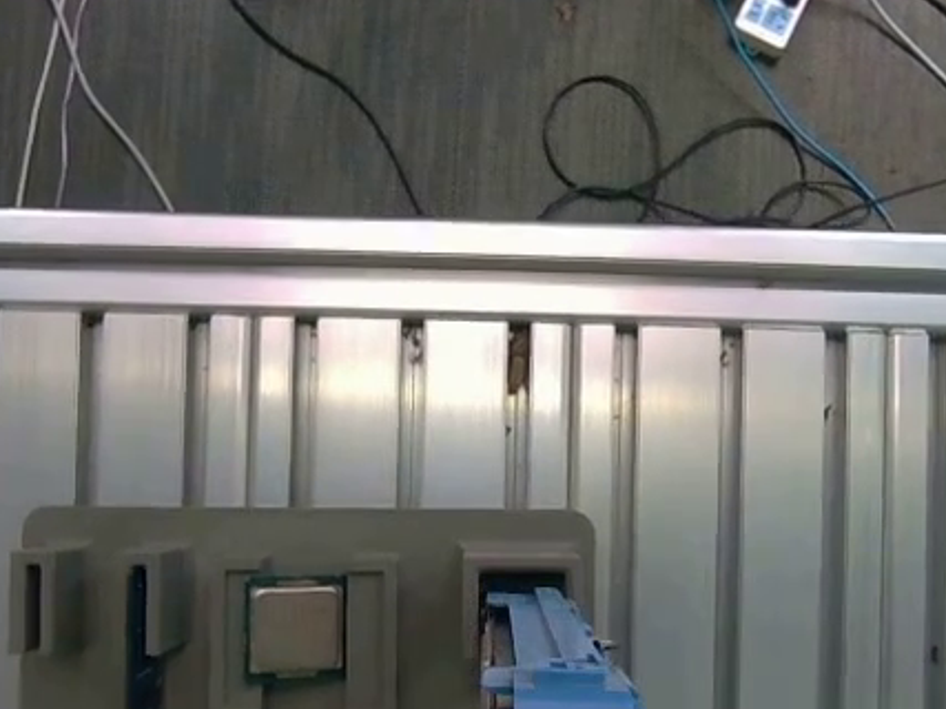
[INFO] width (the square silver processor chip): 3.2cm
[INFO] depth at the square silver processor chip: 30.8cm
